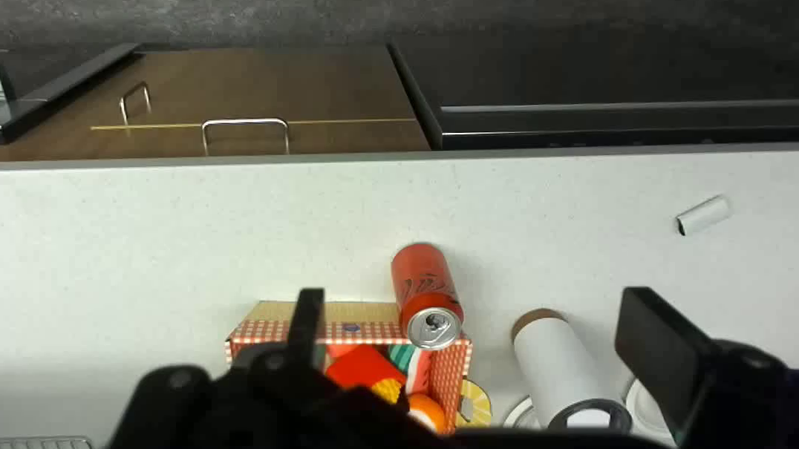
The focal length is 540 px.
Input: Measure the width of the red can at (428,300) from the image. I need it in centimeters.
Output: 6.0 centimeters
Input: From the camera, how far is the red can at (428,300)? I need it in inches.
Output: 21.1 inches
